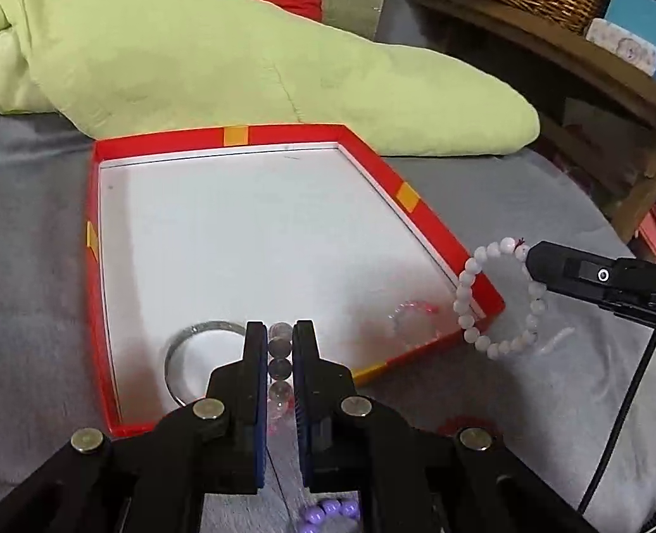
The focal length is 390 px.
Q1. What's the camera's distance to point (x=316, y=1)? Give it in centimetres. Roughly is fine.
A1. It's 76 cm away.

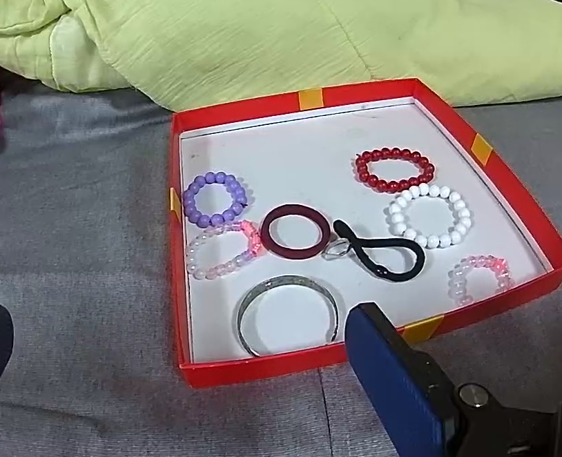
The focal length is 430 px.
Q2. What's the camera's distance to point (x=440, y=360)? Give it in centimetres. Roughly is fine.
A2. It's 23 cm away.

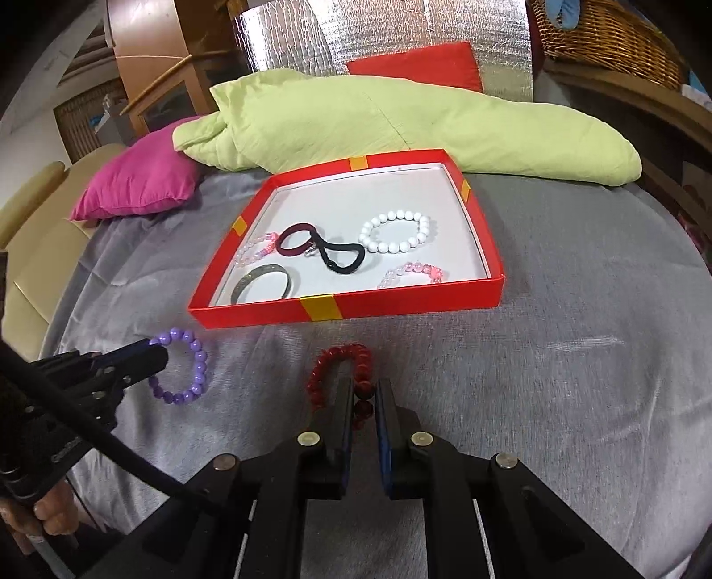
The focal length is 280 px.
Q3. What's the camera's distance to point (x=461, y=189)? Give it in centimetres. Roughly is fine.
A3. It's 27 cm away.

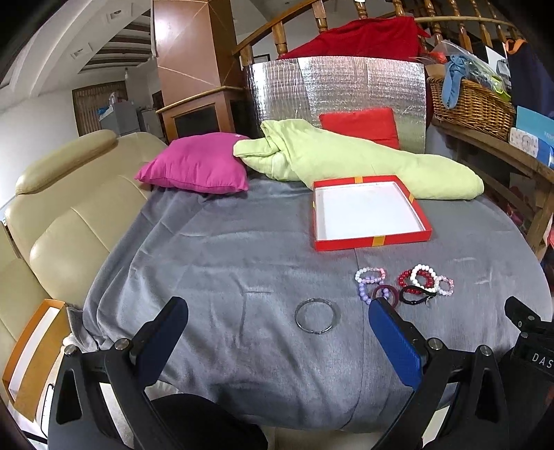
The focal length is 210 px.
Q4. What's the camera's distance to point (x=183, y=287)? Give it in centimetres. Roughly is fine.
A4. It's 40 cm away.

